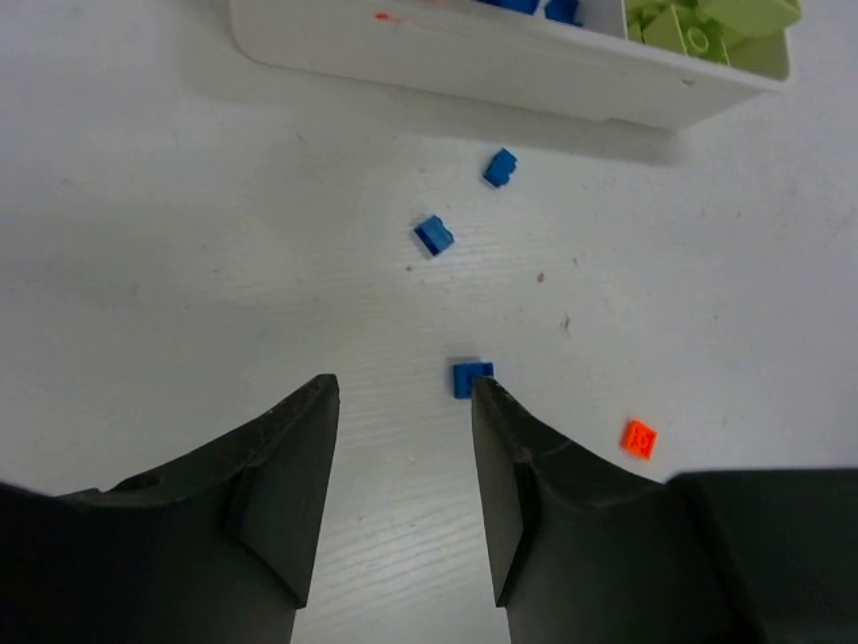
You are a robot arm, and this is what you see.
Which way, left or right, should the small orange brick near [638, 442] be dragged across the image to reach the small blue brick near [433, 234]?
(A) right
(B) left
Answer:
(B) left
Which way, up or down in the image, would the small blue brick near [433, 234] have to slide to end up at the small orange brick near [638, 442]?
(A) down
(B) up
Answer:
(A) down
